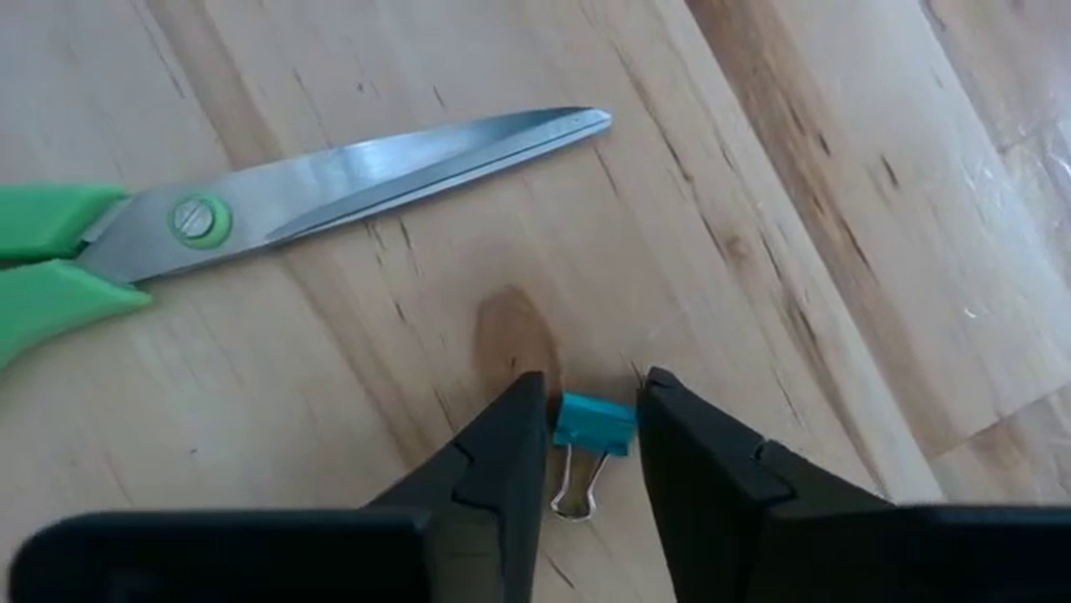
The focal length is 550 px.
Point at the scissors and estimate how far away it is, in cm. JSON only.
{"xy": [97, 240], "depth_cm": 10.0}
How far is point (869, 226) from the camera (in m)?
0.11
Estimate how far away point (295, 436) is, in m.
0.11
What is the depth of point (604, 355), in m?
0.11
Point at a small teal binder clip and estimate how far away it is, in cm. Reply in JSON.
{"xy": [596, 421], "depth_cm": 10.7}
